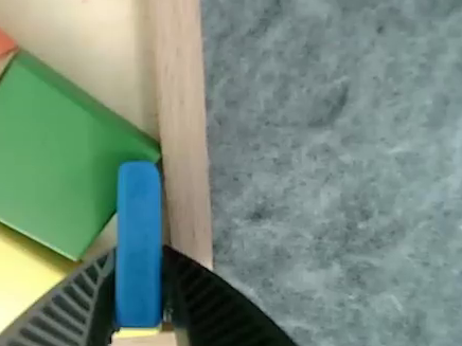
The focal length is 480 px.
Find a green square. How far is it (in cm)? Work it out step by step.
Pixel: (40, 157)
Endpoints: (12, 226), (92, 98)
Span in the image = sqrt((92 - 12)^2 + (226 - 98)^2) = 151 px
Actual span ≈ 3.6 cm
Distance = focal length * actual span / span in the image = 480 * 3.6 / 151 = 11.4 cm
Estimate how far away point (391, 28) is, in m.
0.10
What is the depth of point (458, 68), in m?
0.11
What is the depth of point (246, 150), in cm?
11.7
